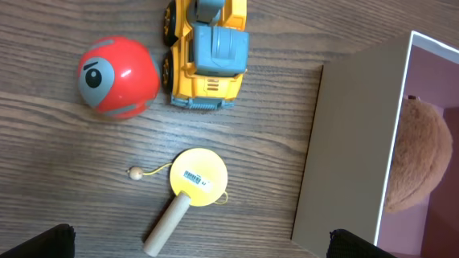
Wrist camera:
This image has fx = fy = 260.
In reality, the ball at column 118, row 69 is 54 millimetres wide.
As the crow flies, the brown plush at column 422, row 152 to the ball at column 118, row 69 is 237 millimetres.
